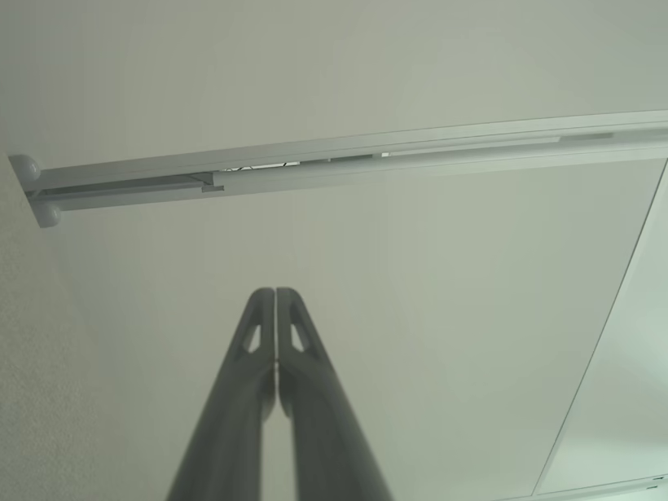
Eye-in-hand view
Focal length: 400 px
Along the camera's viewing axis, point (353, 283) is 29.9in out.
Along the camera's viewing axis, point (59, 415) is 11.2in out.
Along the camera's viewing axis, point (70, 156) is 21.0in out.
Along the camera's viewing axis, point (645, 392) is 44.3in out.
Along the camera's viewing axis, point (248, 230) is 26.1in out.
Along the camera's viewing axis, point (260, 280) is 27.9in out.
